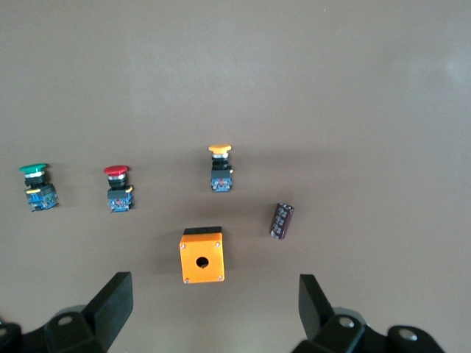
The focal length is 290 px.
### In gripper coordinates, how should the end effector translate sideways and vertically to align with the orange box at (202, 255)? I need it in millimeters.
47mm to the left, 111mm down.

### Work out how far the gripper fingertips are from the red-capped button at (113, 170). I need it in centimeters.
37.8cm.

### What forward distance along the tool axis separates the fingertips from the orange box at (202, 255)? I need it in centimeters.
31.3cm.

